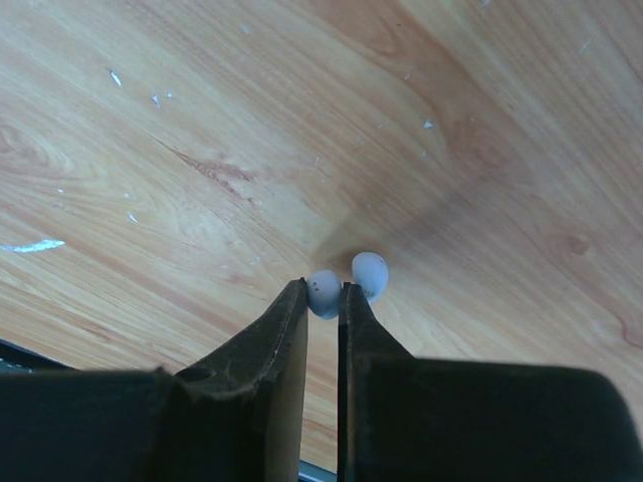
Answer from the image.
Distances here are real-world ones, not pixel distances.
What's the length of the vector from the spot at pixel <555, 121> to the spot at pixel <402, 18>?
4.5 cm

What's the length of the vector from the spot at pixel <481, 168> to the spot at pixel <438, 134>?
1.6 cm

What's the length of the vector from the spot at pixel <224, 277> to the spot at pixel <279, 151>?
6.9 cm

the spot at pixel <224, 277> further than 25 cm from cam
no

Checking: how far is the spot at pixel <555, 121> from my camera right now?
10.2 cm

